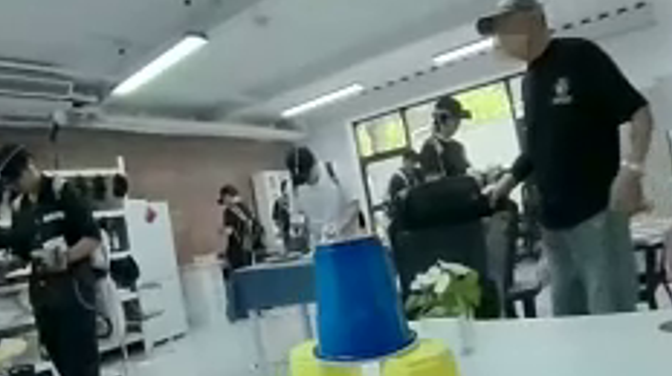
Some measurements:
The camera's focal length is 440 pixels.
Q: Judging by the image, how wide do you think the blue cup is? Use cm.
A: approx. 5.4cm
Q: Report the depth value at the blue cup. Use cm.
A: approx. 27.9cm
